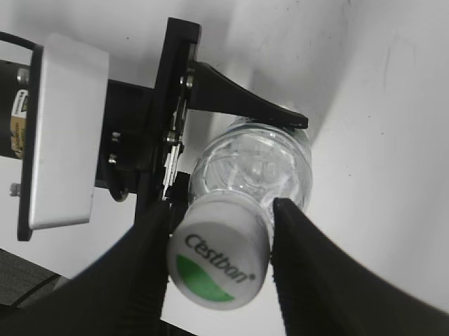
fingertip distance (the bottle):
44 mm
